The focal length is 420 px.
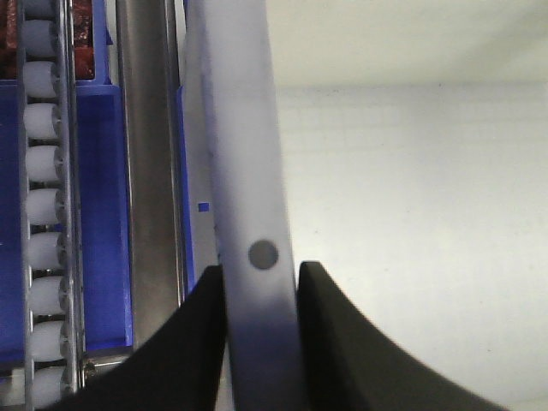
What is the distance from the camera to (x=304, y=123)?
33.3 centimetres

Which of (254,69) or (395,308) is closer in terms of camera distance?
(254,69)

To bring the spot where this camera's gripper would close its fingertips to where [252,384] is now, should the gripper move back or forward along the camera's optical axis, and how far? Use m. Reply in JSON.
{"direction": "back", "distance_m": 0.029}

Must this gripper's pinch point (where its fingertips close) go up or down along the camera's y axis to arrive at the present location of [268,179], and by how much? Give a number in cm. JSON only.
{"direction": "up", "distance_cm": 3.2}

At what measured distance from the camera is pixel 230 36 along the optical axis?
0.101 m

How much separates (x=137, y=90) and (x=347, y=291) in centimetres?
22.4

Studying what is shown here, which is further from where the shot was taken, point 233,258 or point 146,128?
point 146,128

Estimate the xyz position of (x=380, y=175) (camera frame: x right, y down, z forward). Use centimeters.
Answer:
(8.8, -0.9, 32.3)

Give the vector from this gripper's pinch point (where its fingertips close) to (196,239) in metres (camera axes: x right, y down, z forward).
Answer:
(-0.044, 0.003, 0.150)

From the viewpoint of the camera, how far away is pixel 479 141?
1.111 feet

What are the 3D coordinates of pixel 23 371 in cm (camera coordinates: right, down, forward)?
(-19.8, 15.2, 35.2)

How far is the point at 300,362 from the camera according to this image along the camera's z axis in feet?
0.303

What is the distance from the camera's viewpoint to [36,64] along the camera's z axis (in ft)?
1.153

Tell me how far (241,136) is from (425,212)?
26.5cm

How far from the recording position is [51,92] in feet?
1.164

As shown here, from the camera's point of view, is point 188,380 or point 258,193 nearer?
point 188,380

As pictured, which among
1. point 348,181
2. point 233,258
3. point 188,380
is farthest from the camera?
point 348,181

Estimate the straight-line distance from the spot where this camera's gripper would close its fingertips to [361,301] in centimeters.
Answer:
20.9

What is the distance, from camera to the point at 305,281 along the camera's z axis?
4.18 inches

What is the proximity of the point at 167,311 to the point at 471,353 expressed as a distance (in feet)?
0.777

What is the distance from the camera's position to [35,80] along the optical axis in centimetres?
35.0

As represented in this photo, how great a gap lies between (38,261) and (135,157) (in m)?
0.111

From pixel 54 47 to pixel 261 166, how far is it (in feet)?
1.107

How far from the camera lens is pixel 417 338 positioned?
0.332 meters

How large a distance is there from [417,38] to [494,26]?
0.155 ft

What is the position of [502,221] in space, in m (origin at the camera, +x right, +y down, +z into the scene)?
(0.185, 0.027, 0.332)

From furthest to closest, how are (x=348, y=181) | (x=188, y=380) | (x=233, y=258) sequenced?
(x=348, y=181)
(x=233, y=258)
(x=188, y=380)
